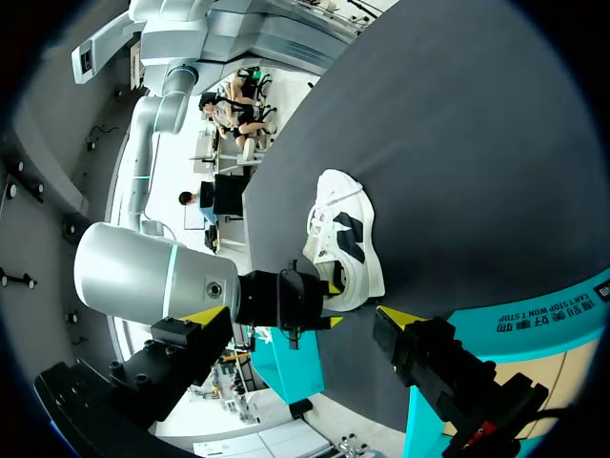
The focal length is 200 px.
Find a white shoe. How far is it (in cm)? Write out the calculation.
Pixel: (341, 215)
Opposite edges: (306, 244), (371, 235)
Apparent span = sqrt((371 - 306)^2 + (244 - 235)^2) = 66 px
Real span ≈ 12.4 cm
Depth = focal length * real span / apparent span = 200 * 12.4 / 66 = 37.6 cm
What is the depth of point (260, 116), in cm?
286.7
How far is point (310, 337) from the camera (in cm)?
54.6
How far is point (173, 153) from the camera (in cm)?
305.1
